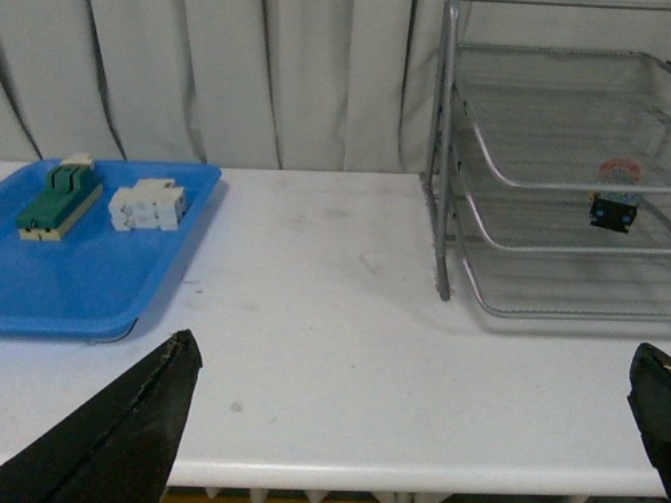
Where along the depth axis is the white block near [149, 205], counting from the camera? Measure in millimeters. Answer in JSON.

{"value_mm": 609}

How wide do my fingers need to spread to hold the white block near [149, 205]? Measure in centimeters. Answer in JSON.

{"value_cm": 8.6}

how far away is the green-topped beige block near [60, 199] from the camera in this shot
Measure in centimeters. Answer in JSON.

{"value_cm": 62.0}

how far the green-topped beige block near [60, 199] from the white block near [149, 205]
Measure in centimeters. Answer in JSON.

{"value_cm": 10.9}

